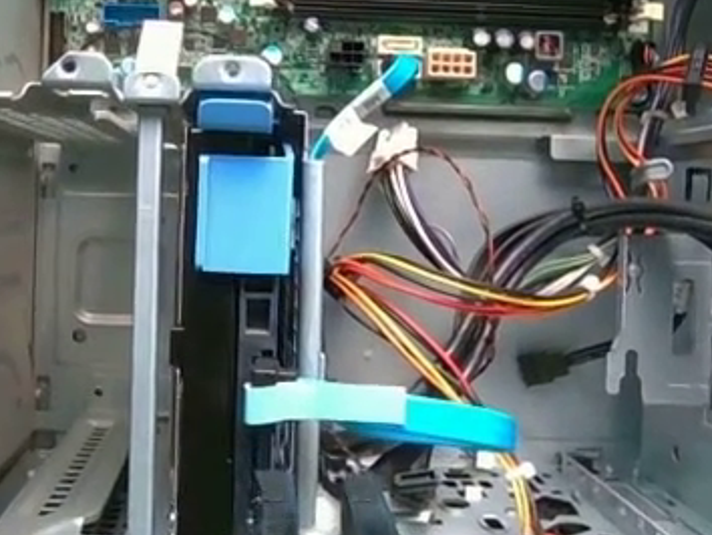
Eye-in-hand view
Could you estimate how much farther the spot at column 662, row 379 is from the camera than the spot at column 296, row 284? 109mm
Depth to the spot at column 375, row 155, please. 317mm
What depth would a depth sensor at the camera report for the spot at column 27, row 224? 296mm
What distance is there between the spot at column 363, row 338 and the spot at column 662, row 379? 113mm
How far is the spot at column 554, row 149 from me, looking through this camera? 331mm
